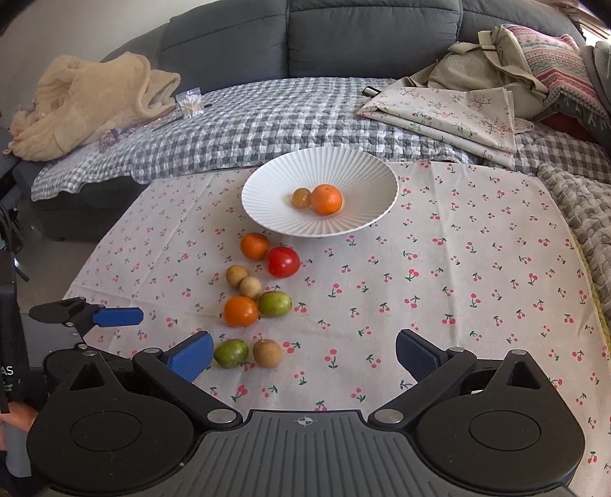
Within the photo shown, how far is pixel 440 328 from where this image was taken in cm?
25.7

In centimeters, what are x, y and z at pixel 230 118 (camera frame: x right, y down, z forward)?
(-17.1, -33.0, 56.6)

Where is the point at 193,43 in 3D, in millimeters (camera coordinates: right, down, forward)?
(-462, -903, 829)

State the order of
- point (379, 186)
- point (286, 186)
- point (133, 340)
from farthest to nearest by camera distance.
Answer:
point (286, 186), point (379, 186), point (133, 340)

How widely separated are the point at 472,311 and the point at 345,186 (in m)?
0.255

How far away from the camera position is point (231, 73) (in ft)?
2.815

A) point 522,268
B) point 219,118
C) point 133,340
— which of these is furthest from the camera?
point 219,118

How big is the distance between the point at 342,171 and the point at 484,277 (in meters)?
0.263

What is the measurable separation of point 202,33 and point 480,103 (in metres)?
1.042

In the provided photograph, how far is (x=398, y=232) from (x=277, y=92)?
2.018 ft

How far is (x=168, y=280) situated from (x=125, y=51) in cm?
140.8

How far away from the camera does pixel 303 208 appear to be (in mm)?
395

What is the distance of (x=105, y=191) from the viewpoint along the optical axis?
682 millimetres

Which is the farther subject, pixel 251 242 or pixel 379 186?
pixel 379 186

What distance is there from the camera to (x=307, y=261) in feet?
1.136

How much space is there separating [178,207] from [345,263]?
33.5cm

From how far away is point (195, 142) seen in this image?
21.70 inches

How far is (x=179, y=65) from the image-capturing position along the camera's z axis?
0.878 metres

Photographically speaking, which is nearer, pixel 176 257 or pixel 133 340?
pixel 133 340

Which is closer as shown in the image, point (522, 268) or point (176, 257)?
point (522, 268)

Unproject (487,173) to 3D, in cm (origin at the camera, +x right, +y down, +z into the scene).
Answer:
(29.2, -14.7, 37.7)

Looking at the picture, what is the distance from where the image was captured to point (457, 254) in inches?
12.34

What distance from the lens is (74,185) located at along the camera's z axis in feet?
2.343
